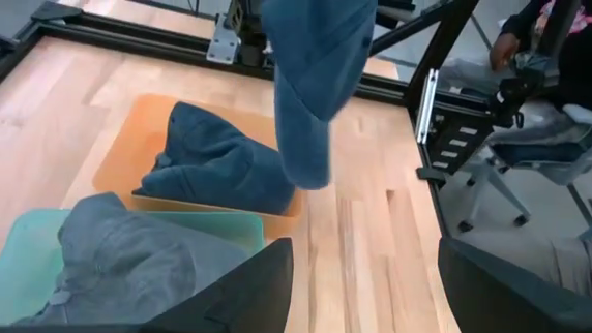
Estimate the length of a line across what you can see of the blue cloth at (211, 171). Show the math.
Actual span: about 20.0 cm
Endpoints: (165, 149), (287, 207)
Span in pixels = sqrt((287 - 165)^2 + (207 - 149)^2) = 135 px
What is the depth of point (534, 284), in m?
0.07
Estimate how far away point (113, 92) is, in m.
0.57
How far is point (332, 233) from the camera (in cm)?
51.8
